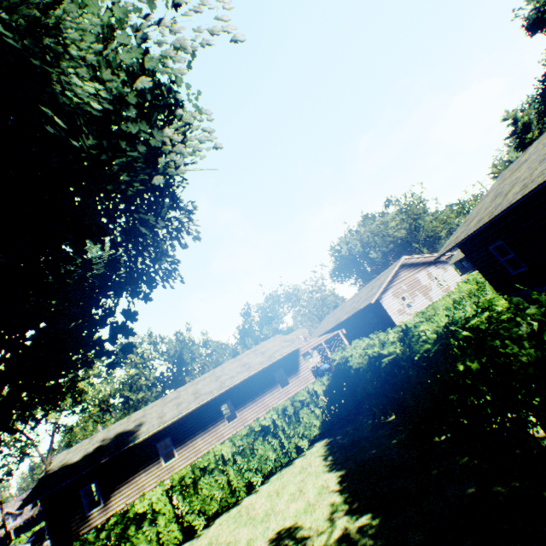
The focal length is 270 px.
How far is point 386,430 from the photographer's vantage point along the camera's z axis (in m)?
9.91

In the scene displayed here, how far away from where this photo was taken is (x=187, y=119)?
1005 centimetres

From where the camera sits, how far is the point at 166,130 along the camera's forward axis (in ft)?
32.4

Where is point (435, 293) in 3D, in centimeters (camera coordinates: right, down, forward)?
(1625, 200, 2730)

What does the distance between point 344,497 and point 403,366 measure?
14.1 feet

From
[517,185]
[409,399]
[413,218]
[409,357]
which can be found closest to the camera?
[409,357]

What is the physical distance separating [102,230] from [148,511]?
1110 cm

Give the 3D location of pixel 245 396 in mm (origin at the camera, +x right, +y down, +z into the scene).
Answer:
(-2274, 10111, 22391)

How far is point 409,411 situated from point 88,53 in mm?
12002

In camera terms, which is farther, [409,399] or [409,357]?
[409,399]

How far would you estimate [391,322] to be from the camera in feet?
83.6

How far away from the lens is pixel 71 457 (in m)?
20.7

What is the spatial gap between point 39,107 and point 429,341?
7.01 metres

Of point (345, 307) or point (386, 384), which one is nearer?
point (386, 384)

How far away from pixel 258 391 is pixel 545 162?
71.6 feet

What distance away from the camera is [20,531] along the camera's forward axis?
49.0 m

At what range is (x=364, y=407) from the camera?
542 inches

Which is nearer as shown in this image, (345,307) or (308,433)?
(308,433)

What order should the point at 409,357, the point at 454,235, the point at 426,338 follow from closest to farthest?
the point at 426,338
the point at 409,357
the point at 454,235

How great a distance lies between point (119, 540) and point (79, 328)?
8175 mm

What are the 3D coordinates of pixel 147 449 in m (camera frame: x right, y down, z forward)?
(-9.08, 12.71, 19.70)

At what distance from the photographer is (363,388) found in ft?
38.6

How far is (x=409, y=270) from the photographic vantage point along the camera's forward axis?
27859 mm
